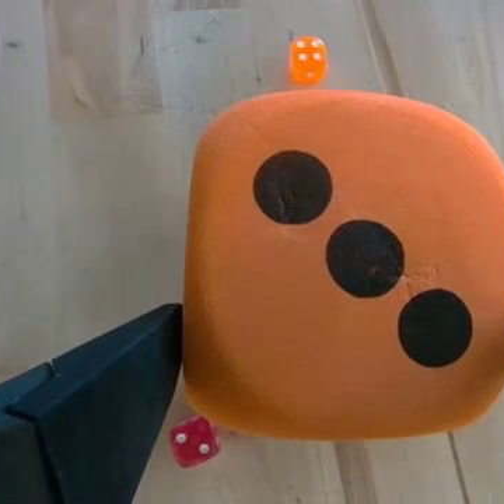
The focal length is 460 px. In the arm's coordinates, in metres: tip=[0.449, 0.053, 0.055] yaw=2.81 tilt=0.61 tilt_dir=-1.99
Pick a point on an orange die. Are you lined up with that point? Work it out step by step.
Orange die: pixel (352, 266)
Going straight down, the gripper lands at: (361, 325)
Gap right in the image: about -0.003 m
Gap up in the image: about 0.012 m
Image right, in the arm's axes = (cos(yaw), sin(yaw)) = (cos(2.81), sin(2.81)) = (-0.946, 0.326)
Image up, in the arm's axes = (-sin(yaw), cos(yaw)) = (-0.326, -0.946)
Move = gap right * image right + gap up * image up = -0.003 * (-0.946, 0.326) + 0.012 * (-0.326, -0.946) = (-0.001, -0.012) m
New position = tip + move = (0.449, 0.053) + (-0.001, -0.012) = (0.448, 0.041) m
Distance to move = sqrt((-0.001)^2 + (-0.012)^2) = 0.012 m
Lined up (within 0.02 m)? 0.012 < 0.02, so yes
